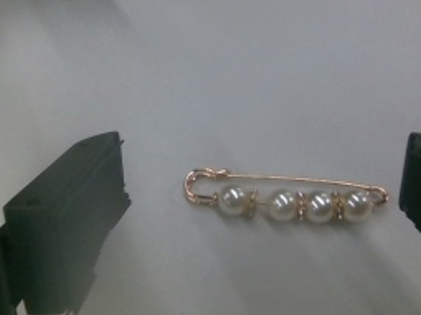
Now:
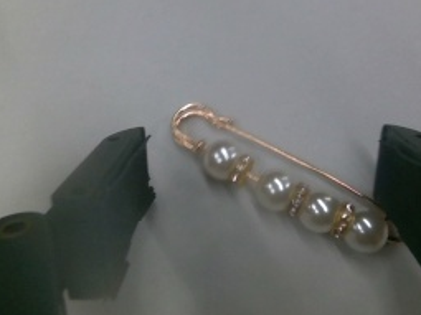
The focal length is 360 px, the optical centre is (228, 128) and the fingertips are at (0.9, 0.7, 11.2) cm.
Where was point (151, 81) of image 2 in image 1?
[162, 154]
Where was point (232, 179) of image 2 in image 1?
[249, 214]
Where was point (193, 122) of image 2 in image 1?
[202, 182]
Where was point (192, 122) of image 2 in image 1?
[201, 182]
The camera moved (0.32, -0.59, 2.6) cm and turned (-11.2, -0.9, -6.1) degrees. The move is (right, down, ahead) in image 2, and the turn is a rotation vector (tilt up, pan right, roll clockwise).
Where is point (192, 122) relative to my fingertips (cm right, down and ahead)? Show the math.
Same point in image 1: (201, 182)
Lens distortion: small
With the camera's turn undone = (201, 182) rotated by (11.2, 0.9, 6.1) degrees = (205, 108)
Shift in y = 108 - 122 = -14 px
Pixels from centre = 108 - 128 = -20 px
Depth = (focal length * move down - pixels from centre * move ahead) / shift = (360 * (-0.59) - (-20) * 2.6) / (-14) = (-212.4 - (-52)) / (-14) = -160.4 / (-14) = 11.5 cm
Right of the camera = (x - centre x) * depth / focal length = (192 - 228) * 11.5 / 360 = -1.1 cm
Down from the camera = (y - centre y) * depth / focal length = (122 - 128) * 11.5 / 360 = -0.2 cm
From the fingertips = (right, down, depth) - fingertips = (-1.1, -0.2, 11.5) - (0.9, 0.7, 11.2) = (-2.0, -0.9, 0.3) cm
Is that point where the fingertips would close? maybe
